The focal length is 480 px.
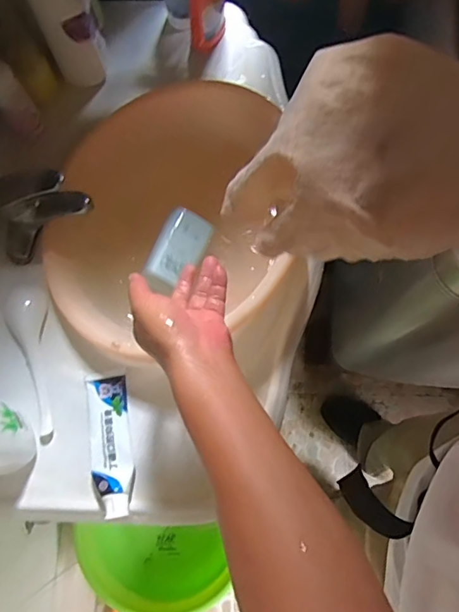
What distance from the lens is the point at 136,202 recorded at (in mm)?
661

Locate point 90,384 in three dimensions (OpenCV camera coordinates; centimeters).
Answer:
(-18.0, 10.1, 62.5)

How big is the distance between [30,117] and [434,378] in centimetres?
98.4

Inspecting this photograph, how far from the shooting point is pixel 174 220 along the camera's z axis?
2.064 ft

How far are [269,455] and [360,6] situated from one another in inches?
29.00

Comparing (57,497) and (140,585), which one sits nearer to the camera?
(57,497)

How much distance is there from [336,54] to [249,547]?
0.34 m

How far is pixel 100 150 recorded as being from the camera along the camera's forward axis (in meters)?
0.64

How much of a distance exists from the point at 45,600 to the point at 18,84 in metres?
1.19

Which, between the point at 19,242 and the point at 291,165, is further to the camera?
the point at 19,242

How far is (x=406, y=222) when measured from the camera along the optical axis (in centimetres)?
35.2

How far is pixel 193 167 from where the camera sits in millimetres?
646

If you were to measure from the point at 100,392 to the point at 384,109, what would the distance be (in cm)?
45.9

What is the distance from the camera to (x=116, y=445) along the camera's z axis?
0.59 metres

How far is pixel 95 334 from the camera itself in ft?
1.96

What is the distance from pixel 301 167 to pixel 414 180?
8.1 cm

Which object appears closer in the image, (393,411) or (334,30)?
(334,30)

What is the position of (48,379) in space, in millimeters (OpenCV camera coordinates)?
(-235, 96, 626)

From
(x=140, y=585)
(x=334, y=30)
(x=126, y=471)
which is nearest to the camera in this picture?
(x=126, y=471)

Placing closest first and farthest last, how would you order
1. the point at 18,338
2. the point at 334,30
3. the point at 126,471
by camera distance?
the point at 126,471, the point at 18,338, the point at 334,30

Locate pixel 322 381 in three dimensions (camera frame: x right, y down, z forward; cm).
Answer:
(26.0, 21.2, 135.4)

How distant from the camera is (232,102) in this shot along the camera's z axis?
2.031 ft

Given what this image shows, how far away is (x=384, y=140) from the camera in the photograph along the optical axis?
340mm
